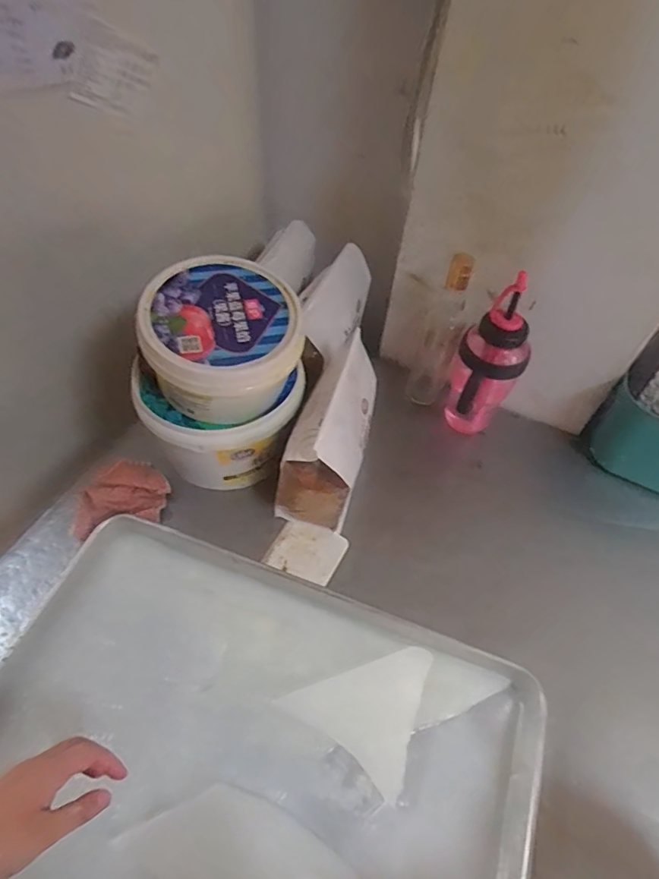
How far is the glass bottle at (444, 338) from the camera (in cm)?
82.8
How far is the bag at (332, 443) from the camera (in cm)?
73.3
